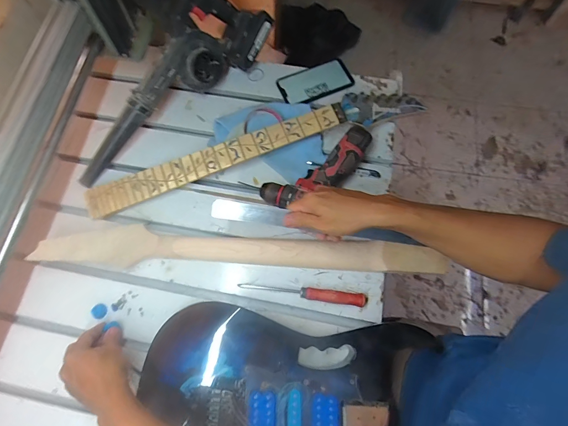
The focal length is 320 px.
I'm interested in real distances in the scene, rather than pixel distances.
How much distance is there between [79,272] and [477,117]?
1.71 metres

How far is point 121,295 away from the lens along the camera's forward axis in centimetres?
54.6

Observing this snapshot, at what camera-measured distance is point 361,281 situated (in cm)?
57.8

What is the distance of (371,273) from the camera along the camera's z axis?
580mm

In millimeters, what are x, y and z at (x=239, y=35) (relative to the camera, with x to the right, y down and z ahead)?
(-88, -344, 620)

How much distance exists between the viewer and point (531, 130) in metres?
1.58

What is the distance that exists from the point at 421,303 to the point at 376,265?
923 millimetres

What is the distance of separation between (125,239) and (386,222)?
0.42 meters

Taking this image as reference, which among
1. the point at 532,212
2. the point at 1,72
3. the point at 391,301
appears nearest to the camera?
the point at 1,72

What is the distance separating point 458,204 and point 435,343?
44.99 inches

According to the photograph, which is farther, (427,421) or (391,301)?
(391,301)

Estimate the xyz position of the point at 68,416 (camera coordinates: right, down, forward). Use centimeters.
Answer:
(-34.2, 32.2, 48.6)

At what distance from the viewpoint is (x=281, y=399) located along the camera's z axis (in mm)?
462

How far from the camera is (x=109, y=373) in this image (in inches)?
15.91

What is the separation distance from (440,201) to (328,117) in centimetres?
110.7

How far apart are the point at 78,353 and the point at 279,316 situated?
0.31 metres

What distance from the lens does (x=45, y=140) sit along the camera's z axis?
462mm

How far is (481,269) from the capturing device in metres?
0.44

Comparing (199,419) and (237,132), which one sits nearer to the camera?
(199,419)

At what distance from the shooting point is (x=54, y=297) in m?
0.54

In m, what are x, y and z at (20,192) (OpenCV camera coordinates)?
(-0.367, -0.028, 0.421)

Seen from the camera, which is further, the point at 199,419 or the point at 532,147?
the point at 532,147

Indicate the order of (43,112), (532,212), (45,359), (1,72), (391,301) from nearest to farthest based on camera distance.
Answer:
(43,112) < (45,359) < (1,72) < (391,301) < (532,212)
